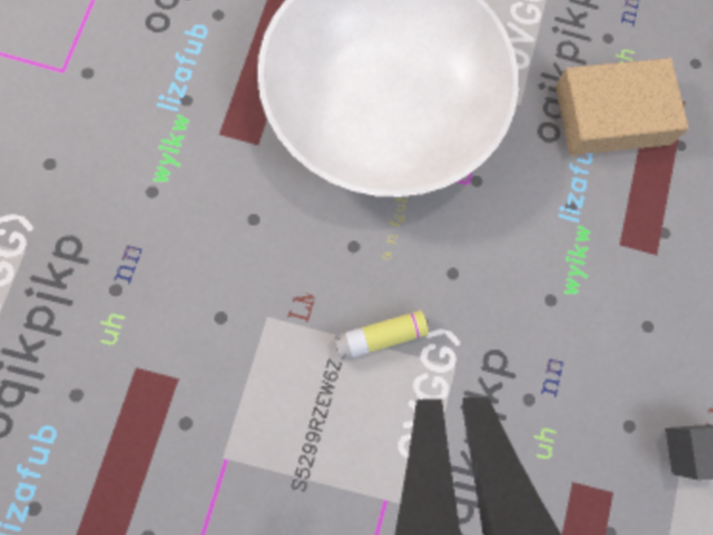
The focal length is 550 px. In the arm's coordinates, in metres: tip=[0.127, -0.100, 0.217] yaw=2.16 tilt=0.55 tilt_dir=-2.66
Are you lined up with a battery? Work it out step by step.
Battery: pixel (381, 335)
Going straight down, the gripper lands at: (413, 406)
Gap right in the picture ≈ -0.016 m
Gap up in the picture ≈ 0.039 m
Picture right, in the arm's axes = (cos(yaw), sin(yaw)) = (cos(2.16), sin(2.16)) = (-0.556, 0.831)
Picture up, in the arm's axes = (-sin(yaw), cos(yaw)) = (-0.831, -0.556)
Move = gap right * picture right + gap up * picture up = -0.016 * (-0.556, 0.831) + 0.039 * (-0.831, -0.556) = (-0.024, -0.035) m
Goal = tip + move = (0.127, -0.100) + (-0.024, -0.035) = (0.103, -0.135) m
Length of the move = sqrt((-0.024)^2 + (-0.035)^2) = 0.042 m
Lined up (within 0.02 m)? 0.042 >= 0.02, so no
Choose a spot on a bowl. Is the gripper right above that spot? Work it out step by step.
Bowl: pixel (388, 77)
Going straight down, the gripper lands at: (413, 406)
Gap right in the picture ≈ -0.009 m
Gap up in the picture ≈ 0.197 m
Picture right, in the arm's axes = (cos(yaw), sin(yaw)) = (cos(2.16), sin(2.16)) = (-0.556, 0.831)
Picture up, in the arm's axes = (-sin(yaw), cos(yaw)) = (-0.831, -0.556)
Move = gap right * picture right + gap up * picture up = -0.009 * (-0.556, 0.831) + 0.197 * (-0.831, -0.556) = (-0.159, -0.117) m
Goal = tip + move = (0.127, -0.100) + (-0.159, -0.117) = (-0.032, -0.217) m
Length of the move = sqrt((-0.159)^2 + (-0.117)^2) = 0.197 m
Lined up (within 0.02 m)? 0.197 >= 0.02, so no
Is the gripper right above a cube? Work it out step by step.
Cube: pixel (704, 451)
Going straight down, the gripper lands at: (413, 406)
Gap right in the picture ≈ 0.150 m
Gap up in the picture ≈ -0.028 m
Picture right, in the arm's axes = (cos(yaw), sin(yaw)) = (cos(2.16), sin(2.16)) = (-0.556, 0.831)
Picture up, in the arm's axes = (-sin(yaw), cos(yaw)) = (-0.831, -0.556)
Move = gap right * picture right + gap up * picture up = 0.150 * (-0.556, 0.831) + (-0.028) * (-0.831, -0.556) = (-0.060, 0.140) m
Goal = tip + move = (0.127, -0.100) + (-0.060, 0.140) = (0.067, 0.040) m
Length of the move = sqrt((-0.060)^2 + 0.140^2) = 0.152 m
Lined up (within 0.02 m)? 0.152 >= 0.02, so no
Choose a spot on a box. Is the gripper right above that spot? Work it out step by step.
Box: pixel (620, 106)
Going straight down, the gripper lands at: (413, 406)
Gap right in the picture ≈ 0.126 m
Gap up in the picture ≈ 0.170 m
Picture right, in the arm's axes = (cos(yaw), sin(yaw)) = (cos(2.16), sin(2.16)) = (-0.556, 0.831)
Picture up, in the arm's axes = (-sin(yaw), cos(yaw)) = (-0.831, -0.556)
Move = gap right * picture right + gap up * picture up = 0.126 * (-0.556, 0.831) + 0.170 * (-0.831, -0.556) = (-0.211, 0.010) m
Goal = tip + move = (0.127, -0.100) + (-0.211, 0.010) = (-0.084, -0.090) m
Length of the move = sqrt((-0.211)^2 + 0.010^2) = 0.211 m
Lined up (within 0.02 m)? 0.211 >= 0.02, so no
